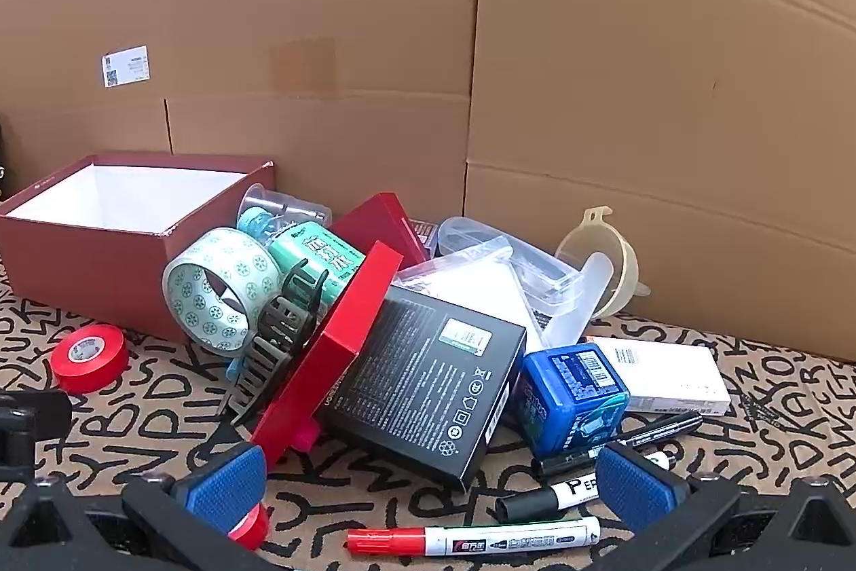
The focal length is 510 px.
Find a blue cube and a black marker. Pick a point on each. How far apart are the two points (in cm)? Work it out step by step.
Blue cube: pixel (573, 397), depth ≈ 29.5 cm
Black marker: pixel (546, 499), depth ≈ 27.6 cm
Difference across the image ≈ 6.0 cm
Depth difference = 29.5 − 27.6 = 1.9 cm
Distance = √(difference across the image² + depth difference²) = √(6.0² + 1.9²) = 6.3 cm
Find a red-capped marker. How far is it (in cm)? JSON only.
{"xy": [475, 540], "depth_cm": 25.3}
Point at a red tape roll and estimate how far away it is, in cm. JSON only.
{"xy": [89, 358], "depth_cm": 35.3}
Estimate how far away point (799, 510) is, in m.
0.067
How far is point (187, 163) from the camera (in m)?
0.507
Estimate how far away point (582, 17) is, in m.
0.352
